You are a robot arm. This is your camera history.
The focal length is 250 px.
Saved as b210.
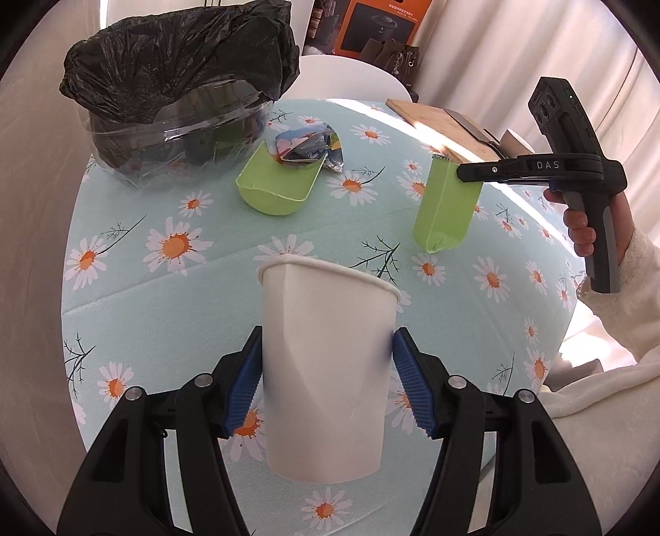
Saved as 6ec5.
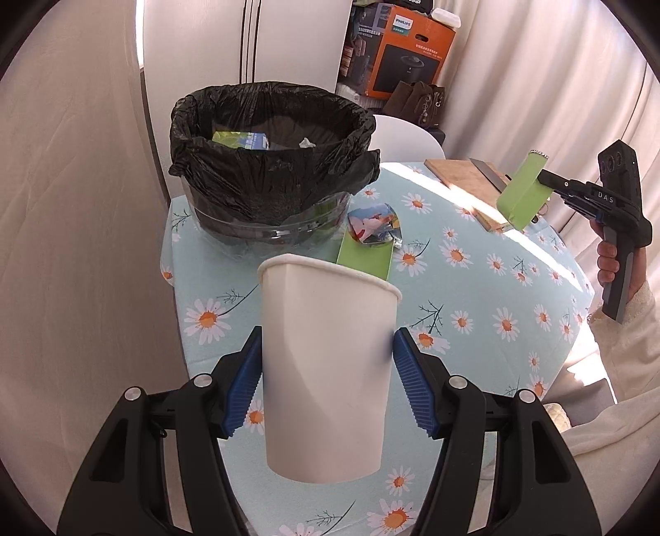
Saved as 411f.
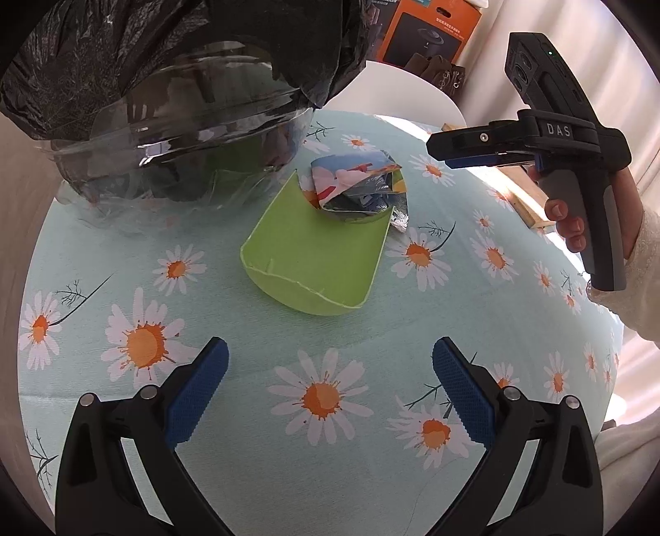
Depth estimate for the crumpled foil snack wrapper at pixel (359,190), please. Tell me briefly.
Close to 18.0 centimeters.
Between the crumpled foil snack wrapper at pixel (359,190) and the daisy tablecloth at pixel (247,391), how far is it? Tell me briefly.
Around 15.1 centimeters.
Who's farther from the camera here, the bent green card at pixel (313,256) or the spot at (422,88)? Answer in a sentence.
It's the spot at (422,88).
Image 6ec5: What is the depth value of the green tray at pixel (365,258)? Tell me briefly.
Around 34.9 centimeters.
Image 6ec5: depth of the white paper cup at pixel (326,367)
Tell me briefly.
9.1 centimeters or so.
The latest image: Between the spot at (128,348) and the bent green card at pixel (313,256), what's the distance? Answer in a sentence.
I'd say 13.1 centimeters.
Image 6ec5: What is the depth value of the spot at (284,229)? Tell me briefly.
Close to 26.8 centimeters.
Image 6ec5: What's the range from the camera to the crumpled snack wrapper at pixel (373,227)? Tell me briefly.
38.3 centimeters or so.
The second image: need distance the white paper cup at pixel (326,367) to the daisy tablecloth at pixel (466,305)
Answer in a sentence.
It's about 34.1 centimeters.
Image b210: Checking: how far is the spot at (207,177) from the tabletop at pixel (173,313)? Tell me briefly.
Close to 15.7 centimeters.
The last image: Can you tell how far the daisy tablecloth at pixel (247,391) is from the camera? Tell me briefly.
Estimated at 11.5 centimeters.
